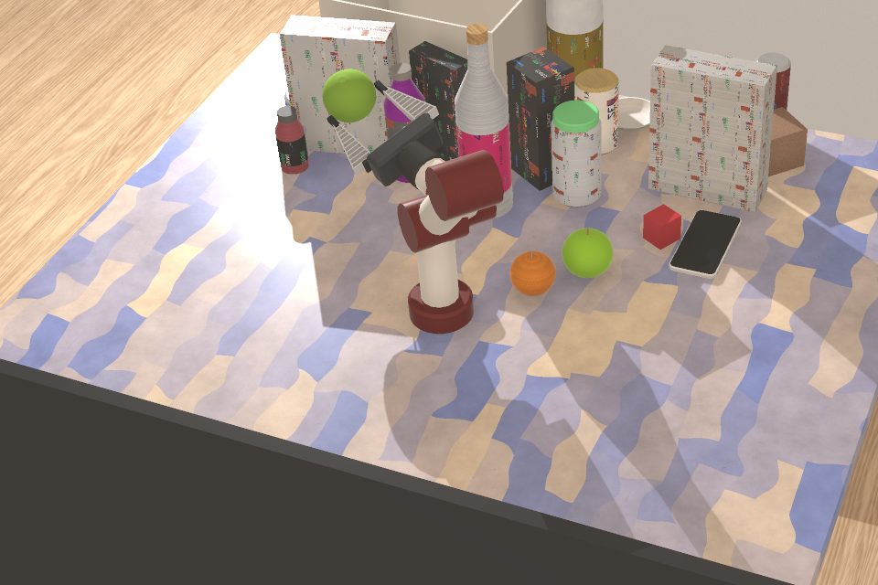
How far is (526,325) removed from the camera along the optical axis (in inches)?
83.16

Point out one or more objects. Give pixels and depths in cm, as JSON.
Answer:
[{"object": "bottle", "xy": [291, 142], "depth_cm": 238.6}]

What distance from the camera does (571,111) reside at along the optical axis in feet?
7.34

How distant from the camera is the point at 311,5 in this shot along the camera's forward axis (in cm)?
442.5

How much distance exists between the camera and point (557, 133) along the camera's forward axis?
7.327 feet

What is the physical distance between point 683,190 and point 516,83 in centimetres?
29.5

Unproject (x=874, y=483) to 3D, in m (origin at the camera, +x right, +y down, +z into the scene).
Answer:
(0.812, 0.357, 2.895)

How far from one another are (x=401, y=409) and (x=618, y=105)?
2.431 ft

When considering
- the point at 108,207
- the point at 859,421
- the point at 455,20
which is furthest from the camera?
the point at 455,20

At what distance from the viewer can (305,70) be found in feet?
7.78

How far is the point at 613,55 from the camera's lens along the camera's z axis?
2.93 metres

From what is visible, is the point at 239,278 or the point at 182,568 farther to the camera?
the point at 239,278

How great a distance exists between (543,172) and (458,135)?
6.53 inches

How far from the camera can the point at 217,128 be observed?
8.331 ft

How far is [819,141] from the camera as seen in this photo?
239.5 centimetres

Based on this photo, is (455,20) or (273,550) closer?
(273,550)

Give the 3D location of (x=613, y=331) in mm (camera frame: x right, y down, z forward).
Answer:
(235, 52, 2091)

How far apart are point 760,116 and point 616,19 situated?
76.9 cm
